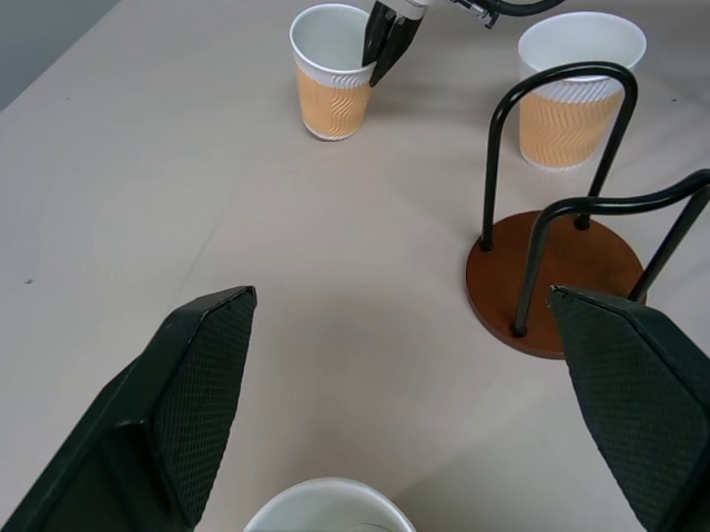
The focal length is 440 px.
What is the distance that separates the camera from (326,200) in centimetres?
35.2

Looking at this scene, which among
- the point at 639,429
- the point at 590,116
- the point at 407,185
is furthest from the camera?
the point at 407,185

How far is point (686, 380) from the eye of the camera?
6.2 cm

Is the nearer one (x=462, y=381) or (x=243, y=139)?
(x=462, y=381)

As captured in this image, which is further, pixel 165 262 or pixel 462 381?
pixel 165 262

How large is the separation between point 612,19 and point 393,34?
0.468 ft

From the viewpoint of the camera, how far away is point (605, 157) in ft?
0.772

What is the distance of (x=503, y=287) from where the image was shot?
269 mm

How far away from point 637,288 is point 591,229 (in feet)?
0.229

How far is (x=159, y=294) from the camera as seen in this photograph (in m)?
0.333

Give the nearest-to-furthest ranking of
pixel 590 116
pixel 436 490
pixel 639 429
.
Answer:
pixel 639 429 → pixel 436 490 → pixel 590 116

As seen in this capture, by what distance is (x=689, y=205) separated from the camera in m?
0.166

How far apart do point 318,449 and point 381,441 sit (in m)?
0.035

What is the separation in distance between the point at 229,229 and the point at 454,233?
0.179m

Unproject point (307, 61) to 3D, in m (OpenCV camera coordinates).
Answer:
(-0.035, -0.152, 0.317)

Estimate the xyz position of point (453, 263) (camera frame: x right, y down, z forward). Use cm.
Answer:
(6.6, -0.3, 29.5)

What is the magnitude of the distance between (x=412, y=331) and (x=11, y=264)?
0.364m

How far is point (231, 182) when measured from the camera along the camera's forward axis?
385 mm

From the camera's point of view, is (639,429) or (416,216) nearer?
(639,429)

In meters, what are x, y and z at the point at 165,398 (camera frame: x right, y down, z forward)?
(-0.027, 0.019, 0.062)

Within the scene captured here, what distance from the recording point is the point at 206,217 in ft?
1.204

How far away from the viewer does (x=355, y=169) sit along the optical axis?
14.32 inches

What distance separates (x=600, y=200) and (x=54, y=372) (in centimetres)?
35.9
